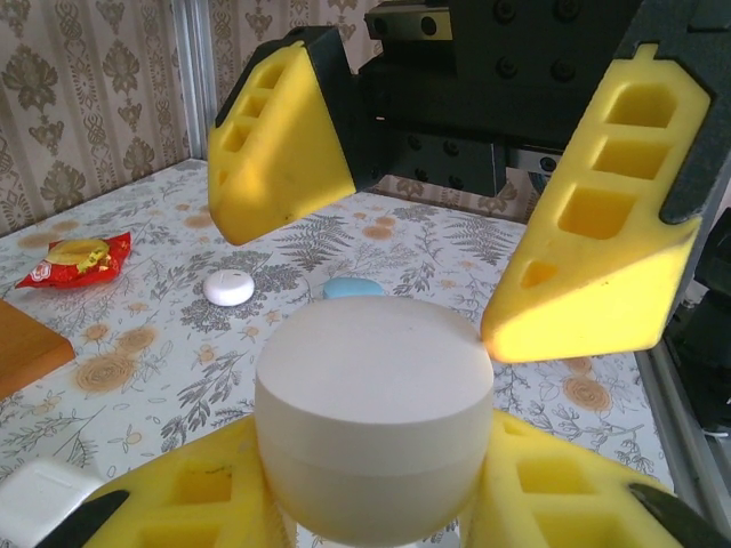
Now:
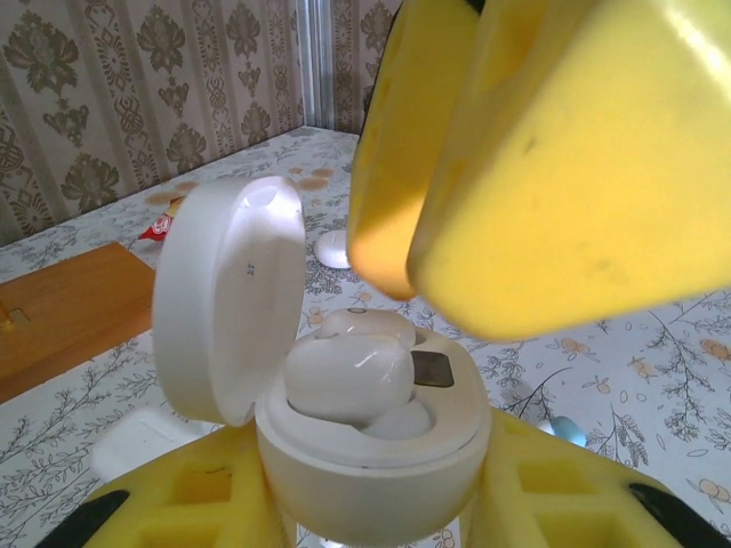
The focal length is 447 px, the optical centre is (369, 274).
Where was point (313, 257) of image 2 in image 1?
[202, 296]
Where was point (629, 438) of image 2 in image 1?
hidden
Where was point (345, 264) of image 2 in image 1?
[235, 301]
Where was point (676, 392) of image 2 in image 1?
[503, 391]
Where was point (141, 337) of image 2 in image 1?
[26, 390]
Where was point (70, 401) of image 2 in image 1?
out of view
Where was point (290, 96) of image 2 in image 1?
[174, 130]
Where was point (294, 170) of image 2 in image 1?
[181, 207]
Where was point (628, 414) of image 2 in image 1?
hidden
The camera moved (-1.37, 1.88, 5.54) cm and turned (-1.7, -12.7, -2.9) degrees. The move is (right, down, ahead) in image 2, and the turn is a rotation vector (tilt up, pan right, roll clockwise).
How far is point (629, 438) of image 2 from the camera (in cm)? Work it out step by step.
Match in image 1: hidden, so can't triangulate
Depth by eye ~ 25.9 cm
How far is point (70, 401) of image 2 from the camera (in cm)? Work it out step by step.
Match in image 1: out of view, so can't triangulate
Depth by eye ~ 27.9 cm
